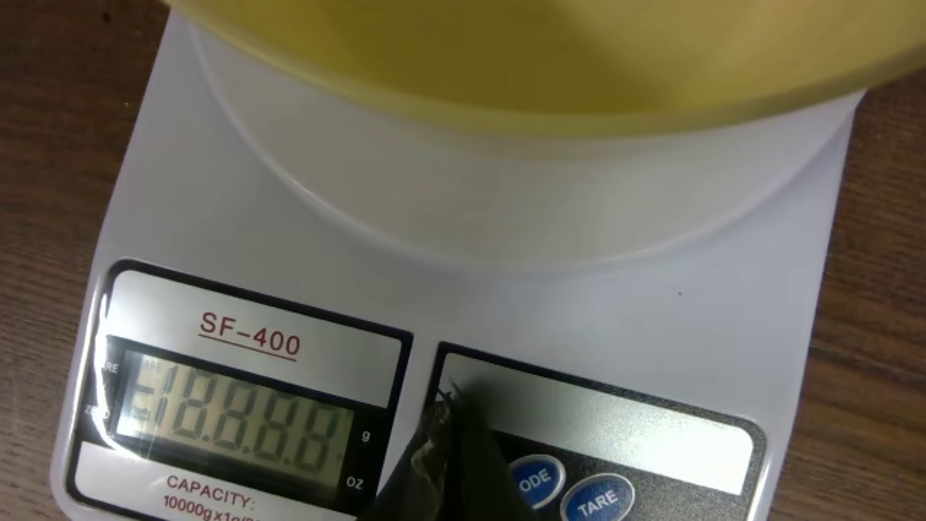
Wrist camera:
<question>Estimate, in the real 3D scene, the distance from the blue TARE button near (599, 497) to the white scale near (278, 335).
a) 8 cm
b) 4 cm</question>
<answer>a</answer>
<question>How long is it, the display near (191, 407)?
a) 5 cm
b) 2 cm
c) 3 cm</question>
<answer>a</answer>
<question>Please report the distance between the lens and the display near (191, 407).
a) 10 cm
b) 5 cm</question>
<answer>a</answer>
